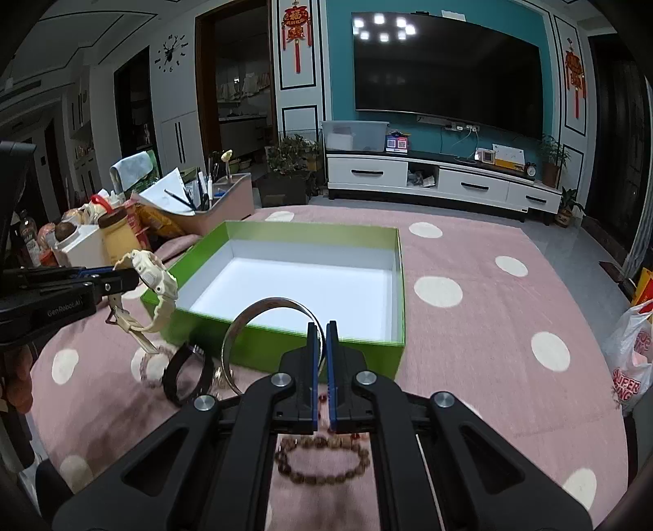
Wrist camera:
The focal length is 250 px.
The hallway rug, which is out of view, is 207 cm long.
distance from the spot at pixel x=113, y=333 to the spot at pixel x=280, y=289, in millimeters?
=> 277
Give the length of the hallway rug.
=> 207 cm
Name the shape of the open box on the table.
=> rectangular
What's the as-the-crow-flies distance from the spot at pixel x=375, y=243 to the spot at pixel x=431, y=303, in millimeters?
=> 116
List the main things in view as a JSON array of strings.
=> ["television", "TV cabinet", "open box", "bracelets", "tablecloth", "potted plants", "wall clock", "hanging decorations", "plastic bag", "gripper"]
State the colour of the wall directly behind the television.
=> teal
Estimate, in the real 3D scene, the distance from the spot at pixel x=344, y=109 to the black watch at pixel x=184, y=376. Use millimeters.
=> 2150
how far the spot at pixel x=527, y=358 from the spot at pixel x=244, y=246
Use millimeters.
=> 449
